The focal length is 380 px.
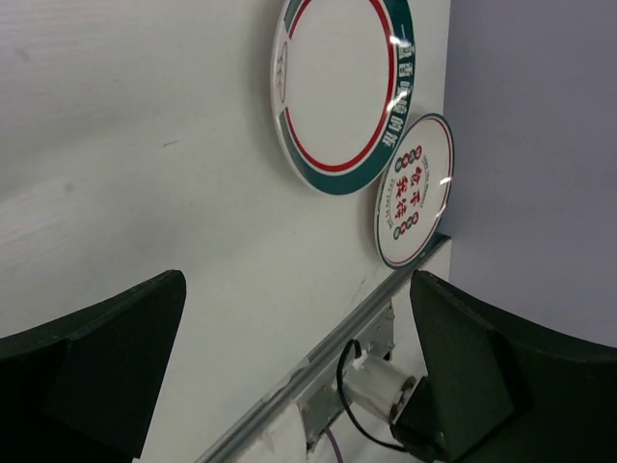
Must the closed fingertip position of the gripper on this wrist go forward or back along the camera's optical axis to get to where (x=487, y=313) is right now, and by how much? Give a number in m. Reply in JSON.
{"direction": "back", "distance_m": 0.053}

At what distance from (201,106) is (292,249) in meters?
0.155

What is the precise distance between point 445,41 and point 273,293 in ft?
1.248

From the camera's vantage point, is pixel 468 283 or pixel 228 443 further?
pixel 468 283

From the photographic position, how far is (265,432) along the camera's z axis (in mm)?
395

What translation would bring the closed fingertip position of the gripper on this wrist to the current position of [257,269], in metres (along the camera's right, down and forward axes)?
(-0.040, 0.012, 0.173)

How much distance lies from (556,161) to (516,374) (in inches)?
20.69

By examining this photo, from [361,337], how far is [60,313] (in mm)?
356

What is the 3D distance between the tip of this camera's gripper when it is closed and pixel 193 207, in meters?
0.137

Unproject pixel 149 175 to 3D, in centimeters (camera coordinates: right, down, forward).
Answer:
(-9.8, -3.8, 22.8)

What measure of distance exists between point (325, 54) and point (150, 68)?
152 mm

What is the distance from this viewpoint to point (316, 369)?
441 mm

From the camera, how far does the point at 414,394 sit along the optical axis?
0.431m

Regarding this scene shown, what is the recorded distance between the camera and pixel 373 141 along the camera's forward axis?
390mm

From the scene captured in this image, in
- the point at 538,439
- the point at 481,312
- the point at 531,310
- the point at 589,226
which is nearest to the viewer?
the point at 538,439

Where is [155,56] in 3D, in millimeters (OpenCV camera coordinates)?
(-87, -101, 209)

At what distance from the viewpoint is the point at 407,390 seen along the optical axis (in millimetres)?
443

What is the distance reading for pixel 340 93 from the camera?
336 millimetres

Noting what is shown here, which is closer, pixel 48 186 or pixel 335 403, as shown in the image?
pixel 48 186

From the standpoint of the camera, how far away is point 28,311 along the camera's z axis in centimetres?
20.0

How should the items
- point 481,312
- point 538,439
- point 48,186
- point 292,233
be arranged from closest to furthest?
point 538,439
point 481,312
point 48,186
point 292,233

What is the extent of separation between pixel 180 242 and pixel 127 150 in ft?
0.232

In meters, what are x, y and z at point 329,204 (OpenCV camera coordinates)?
(0.018, -0.031, 0.374)

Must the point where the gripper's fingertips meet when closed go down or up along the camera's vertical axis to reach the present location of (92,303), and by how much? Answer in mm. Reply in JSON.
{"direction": "down", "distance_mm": 24}

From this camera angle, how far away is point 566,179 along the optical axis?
500 mm

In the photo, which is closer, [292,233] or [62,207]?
[62,207]

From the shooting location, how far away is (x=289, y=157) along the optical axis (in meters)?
0.290
